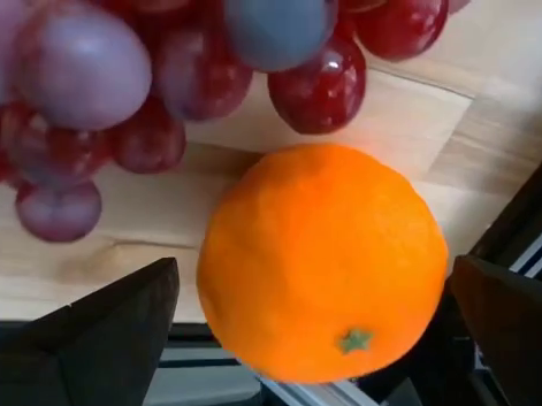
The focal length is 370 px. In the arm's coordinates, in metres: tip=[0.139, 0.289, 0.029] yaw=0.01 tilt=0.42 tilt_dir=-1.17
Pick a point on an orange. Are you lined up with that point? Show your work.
Orange: at (321, 259)
Spot straight below the gripper: (321, 269)
Offset right in the image ≈ -0.003 m
Offset up in the image ≈ 0.014 m
Image right, in the arm's axes = (cos(yaw), sin(yaw)) = (cos(0.01), sin(0.01)) = (1.000, 0.010)
Image up, in the arm's axes = (-sin(yaw), cos(yaw)) = (-0.010, 1.000)
Move = offset right × image right + offset up × image up = -0.003 × (1.000, 0.010) + 0.014 × (-0.010, 1.000) = (-0.003, 0.014) m
Goal = tip + move = (0.139, 0.289) + (-0.003, 0.014) = (0.136, 0.303) m
Length of the move = √((-0.003)² + 0.014²) = 0.014 m
Lined up (within 0.02 m)? 0.014 < 0.02, so yes
